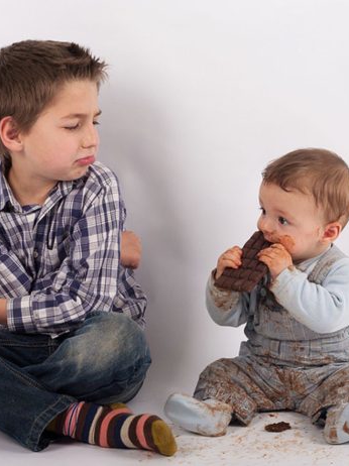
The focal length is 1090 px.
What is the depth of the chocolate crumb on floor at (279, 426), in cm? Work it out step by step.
Edge pixels: (265, 429), (290, 424)
True size ~ 5.8 cm
Size in the image = sqrt((290 - 265)**2 + (429 - 424)**2) = 25 px
Distance from the camera = focal length * true size / size in the image = 1090 * 5.8 / 25 = 252.9 cm
